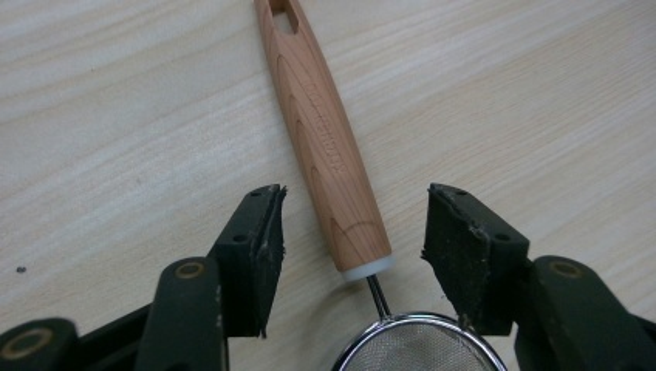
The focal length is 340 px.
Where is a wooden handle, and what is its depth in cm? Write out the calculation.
Location: (328, 158)
Endpoints: (291, 139), (346, 120)
Apparent size = √((346 - 291)² + (139 - 120)²) = 58 px
True size ≈ 2.1 cm
Depth = focal length · true size / apparent size = 340 · 2.1 / 58 = 12.3 cm
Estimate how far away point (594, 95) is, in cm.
16.6
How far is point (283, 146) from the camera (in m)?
0.14
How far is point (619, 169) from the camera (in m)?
0.16
